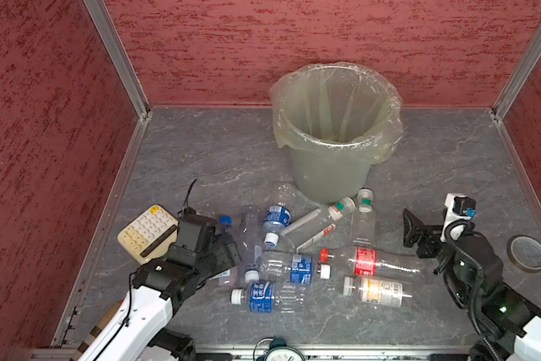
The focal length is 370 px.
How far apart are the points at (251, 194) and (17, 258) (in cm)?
51.9
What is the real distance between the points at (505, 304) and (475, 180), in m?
0.517
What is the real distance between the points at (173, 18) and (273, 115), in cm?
43.1
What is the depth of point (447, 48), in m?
1.084
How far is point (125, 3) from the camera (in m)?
0.988
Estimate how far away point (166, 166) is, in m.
1.096
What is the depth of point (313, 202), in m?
1.014
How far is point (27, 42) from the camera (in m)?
0.760
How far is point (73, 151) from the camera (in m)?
0.912
